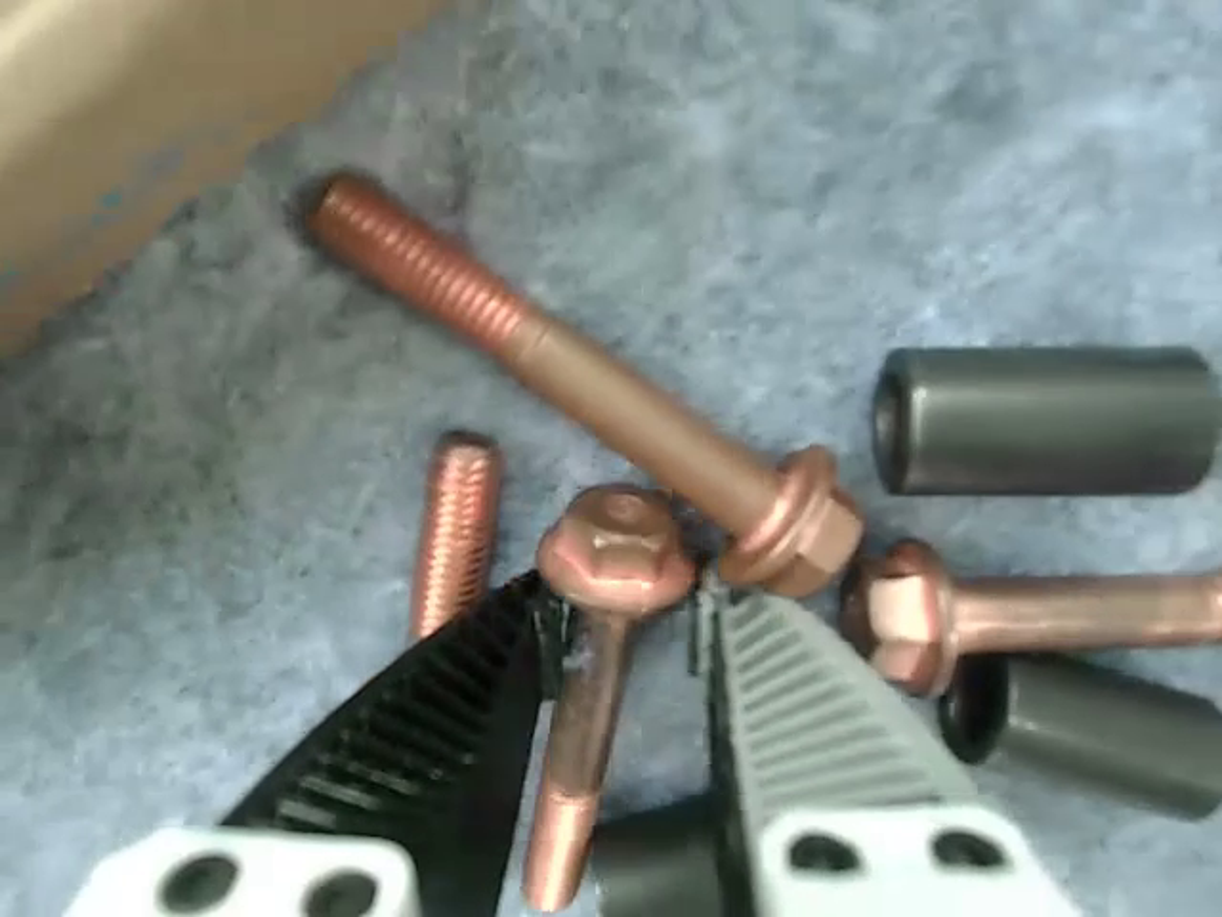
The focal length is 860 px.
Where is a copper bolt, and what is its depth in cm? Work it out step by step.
Pixel: (909, 619)
Edge pixels: (843, 609), (1169, 645)
Size in pixels = sqrt((1169 - 843)^2 + (645 - 609)^2) = 328 px
True size: about 4.2 cm
Depth = focal length * true size / size in pixels = 860 * 4.2 / 328 = 11.0 cm
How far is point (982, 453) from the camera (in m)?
0.096
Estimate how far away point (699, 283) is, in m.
0.106
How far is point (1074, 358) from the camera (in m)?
0.097
